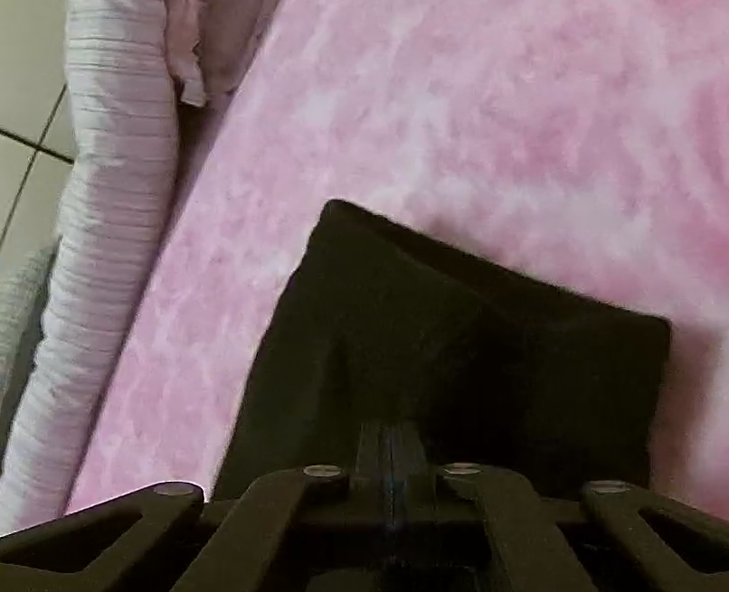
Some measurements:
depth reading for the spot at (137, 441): 646 mm
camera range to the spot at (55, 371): 802 mm
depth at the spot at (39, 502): 823 mm
